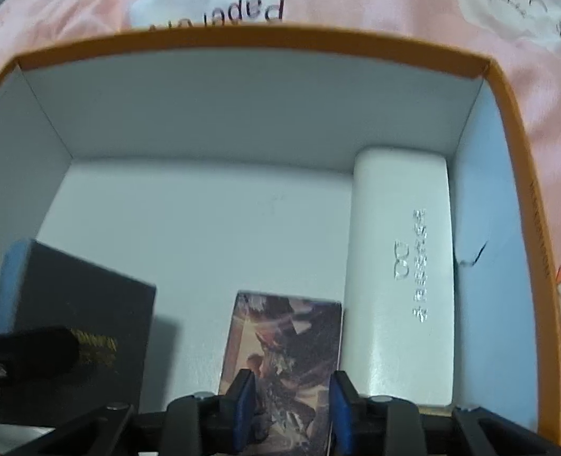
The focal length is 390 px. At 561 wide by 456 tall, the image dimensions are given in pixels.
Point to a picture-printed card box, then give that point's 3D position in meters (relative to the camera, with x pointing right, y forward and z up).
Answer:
(285, 353), at (0.002, 0.190, -0.062)

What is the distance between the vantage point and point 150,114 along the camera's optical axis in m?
0.25

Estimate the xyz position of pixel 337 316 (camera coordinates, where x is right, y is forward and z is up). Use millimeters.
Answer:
(29, 199, -45)

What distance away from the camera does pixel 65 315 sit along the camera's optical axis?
0.472 feet

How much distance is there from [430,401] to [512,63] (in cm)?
24.6

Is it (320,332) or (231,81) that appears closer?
(320,332)

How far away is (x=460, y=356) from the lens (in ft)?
0.59

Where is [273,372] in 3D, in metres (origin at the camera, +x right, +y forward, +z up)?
(-0.004, 0.186, -0.070)

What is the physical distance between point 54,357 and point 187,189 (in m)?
0.17

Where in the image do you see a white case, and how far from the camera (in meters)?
(401, 274), 0.203 meters

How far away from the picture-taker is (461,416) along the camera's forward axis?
0.08 meters

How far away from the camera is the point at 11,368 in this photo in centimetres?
10.5

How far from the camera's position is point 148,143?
0.28 meters

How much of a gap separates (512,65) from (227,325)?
273 mm

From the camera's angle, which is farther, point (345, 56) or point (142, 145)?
point (142, 145)

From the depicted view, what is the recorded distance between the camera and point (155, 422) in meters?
0.08

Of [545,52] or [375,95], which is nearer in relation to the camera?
[375,95]

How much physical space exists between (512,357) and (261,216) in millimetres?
177

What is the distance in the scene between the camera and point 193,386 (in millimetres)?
207
